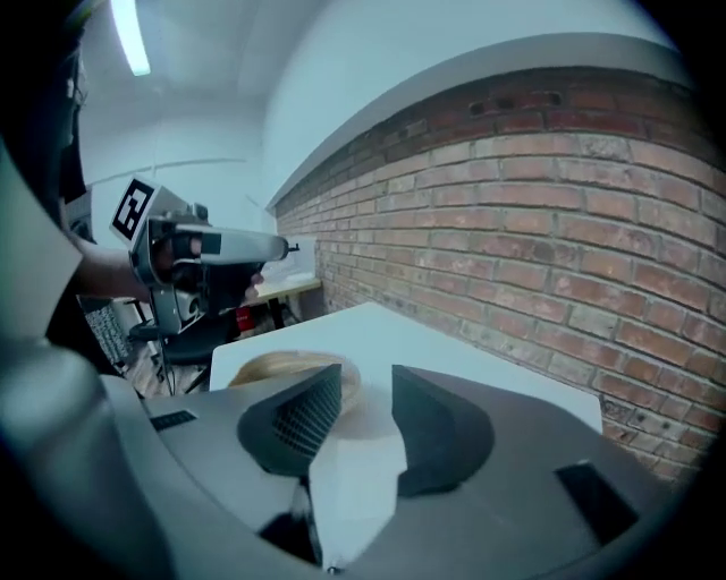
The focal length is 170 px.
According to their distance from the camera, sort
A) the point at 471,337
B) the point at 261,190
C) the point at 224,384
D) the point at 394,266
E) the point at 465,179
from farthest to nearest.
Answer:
the point at 261,190 > the point at 394,266 > the point at 471,337 > the point at 465,179 > the point at 224,384

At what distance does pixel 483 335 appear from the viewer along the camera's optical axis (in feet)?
1.27

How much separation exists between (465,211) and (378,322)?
1.372 ft

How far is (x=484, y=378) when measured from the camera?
12.11 inches

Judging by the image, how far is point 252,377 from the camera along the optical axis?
0.25 m

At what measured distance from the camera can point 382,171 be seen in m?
0.54

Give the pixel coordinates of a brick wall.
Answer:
(545, 227)

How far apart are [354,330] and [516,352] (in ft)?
1.48

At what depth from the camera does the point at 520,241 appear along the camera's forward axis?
0.29m

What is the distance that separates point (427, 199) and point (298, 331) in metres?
0.55

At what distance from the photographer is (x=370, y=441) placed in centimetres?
21.0

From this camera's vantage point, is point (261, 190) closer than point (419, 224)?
No

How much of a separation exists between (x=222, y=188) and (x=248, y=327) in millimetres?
1741

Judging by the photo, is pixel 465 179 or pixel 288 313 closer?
pixel 465 179

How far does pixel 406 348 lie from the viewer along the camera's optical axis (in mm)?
434

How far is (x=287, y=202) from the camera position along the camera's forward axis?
149.1 centimetres

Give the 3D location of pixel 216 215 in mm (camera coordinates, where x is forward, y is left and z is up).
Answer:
(1614, 1839, 863)

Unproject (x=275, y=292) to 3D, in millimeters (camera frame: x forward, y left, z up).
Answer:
(928, 531, -39)

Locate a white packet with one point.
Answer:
[355,482]

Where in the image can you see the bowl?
(290, 369)
